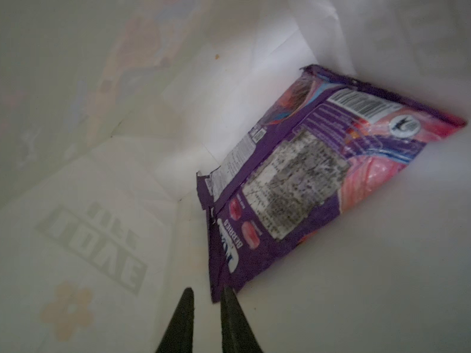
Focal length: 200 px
- In this image, how far are the gripper's fingertips from the bag located at (341, 132) in m?
- About 0.118 m
